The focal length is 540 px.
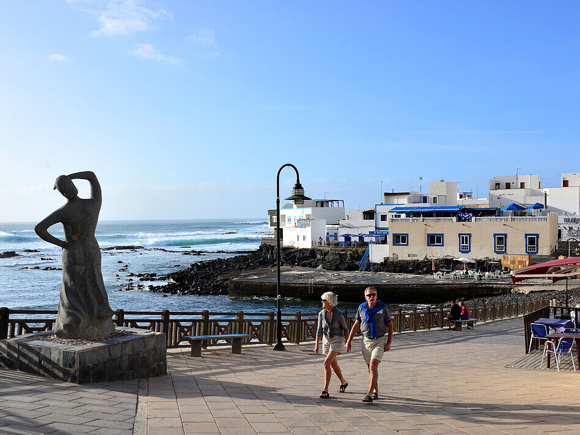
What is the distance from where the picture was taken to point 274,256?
6672 cm

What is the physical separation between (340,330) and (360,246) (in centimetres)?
5344

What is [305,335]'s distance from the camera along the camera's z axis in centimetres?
1457

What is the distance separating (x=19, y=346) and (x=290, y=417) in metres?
4.72

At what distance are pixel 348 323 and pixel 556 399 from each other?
28.6ft

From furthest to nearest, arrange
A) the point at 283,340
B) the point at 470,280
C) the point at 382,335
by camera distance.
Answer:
the point at 470,280 → the point at 283,340 → the point at 382,335

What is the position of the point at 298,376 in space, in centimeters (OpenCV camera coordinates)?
(15, 267, 905)

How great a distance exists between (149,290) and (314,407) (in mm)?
42291

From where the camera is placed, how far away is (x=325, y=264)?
5548 centimetres

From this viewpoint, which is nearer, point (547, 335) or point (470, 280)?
point (547, 335)

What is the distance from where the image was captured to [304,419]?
6143 millimetres

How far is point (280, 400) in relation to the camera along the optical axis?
23.3 ft

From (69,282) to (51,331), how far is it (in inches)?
45.3

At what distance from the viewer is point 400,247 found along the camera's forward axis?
162ft

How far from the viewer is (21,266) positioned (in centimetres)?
6856

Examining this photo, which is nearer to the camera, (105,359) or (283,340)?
(105,359)

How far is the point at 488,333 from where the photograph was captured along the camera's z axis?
54.5ft

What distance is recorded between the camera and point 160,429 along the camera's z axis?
569 cm

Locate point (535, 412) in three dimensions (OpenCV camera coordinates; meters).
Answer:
(2.88, 2.29, 6.28)

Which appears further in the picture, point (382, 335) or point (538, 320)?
point (538, 320)

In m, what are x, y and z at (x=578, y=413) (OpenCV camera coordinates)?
(3.33, 2.26, 6.16)

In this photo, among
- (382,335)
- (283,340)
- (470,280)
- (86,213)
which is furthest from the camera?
(470,280)

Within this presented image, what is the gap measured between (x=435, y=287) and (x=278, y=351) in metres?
29.3
